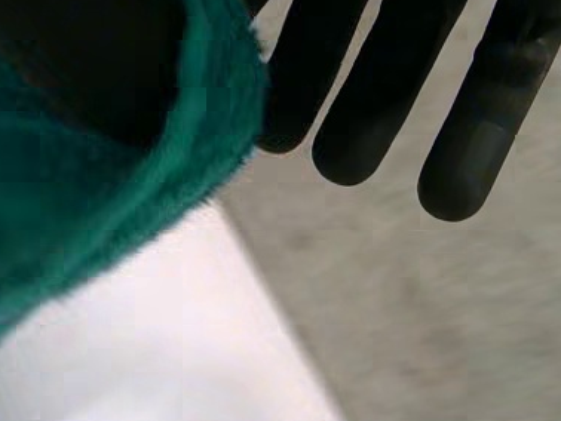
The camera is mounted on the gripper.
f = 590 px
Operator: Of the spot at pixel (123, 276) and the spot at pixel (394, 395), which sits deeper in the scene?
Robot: the spot at pixel (394, 395)
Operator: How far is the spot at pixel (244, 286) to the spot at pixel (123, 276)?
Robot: 20.9 centimeters
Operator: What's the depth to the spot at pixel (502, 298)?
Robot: 64.7 centimeters
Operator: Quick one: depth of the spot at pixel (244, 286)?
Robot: 68.4 centimeters
